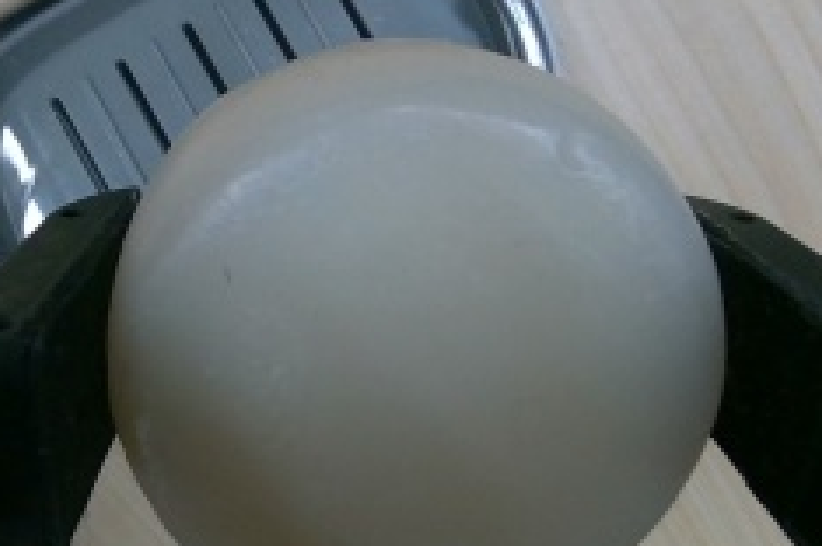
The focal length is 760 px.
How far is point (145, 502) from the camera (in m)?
0.219
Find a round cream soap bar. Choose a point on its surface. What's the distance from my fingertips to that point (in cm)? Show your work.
Where the fingertips would meet: at (391, 236), depth: about 11.2 cm
Round cream soap bar: at (414, 334), depth: about 7.3 cm
Forward = object depth - fingertip depth = 7.3 - 11.2 = -3.9 cm
Right of the fingertips: about -0.1 cm
Down from the fingertips: about 0.7 cm
Distance = sqrt(forward^2 + right^2 + down^2) = sqrt((-3.9)^2 + (-0.1)^2 + 0.7^2) = 4.0 cm
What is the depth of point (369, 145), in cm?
7.0
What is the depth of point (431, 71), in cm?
7.4
